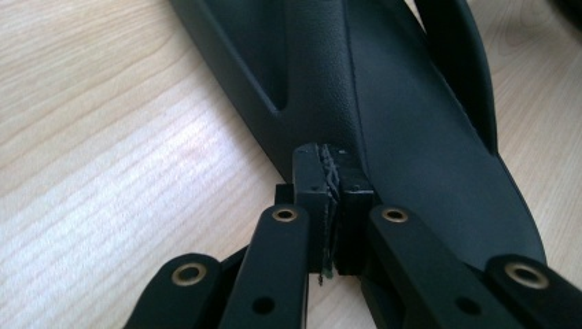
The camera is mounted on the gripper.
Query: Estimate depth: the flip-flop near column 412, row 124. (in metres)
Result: The camera is 0.156 m from the flip-flop near column 412, row 124.
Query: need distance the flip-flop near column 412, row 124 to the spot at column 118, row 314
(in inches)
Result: Just about 6.1 in.
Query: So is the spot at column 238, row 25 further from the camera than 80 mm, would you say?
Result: yes
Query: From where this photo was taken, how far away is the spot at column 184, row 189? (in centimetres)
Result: Approximately 12.3 cm.
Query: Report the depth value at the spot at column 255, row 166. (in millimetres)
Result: I'd estimate 135 mm.
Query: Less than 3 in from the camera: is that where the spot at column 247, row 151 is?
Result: no
